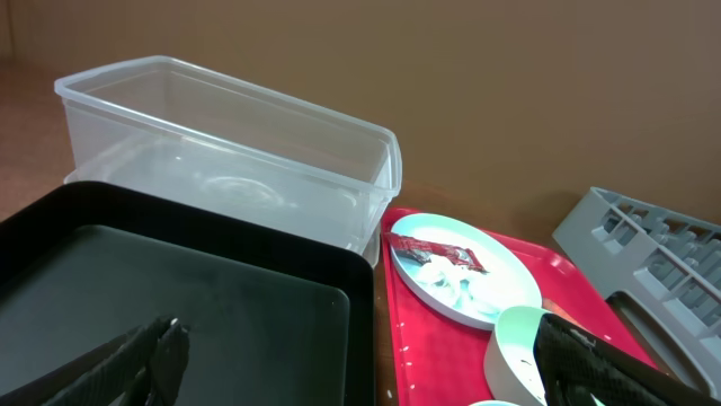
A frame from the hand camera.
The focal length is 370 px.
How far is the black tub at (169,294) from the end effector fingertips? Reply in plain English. I estimate 247 millimetres.
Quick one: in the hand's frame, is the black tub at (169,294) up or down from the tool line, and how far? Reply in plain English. Go 118 millimetres down.
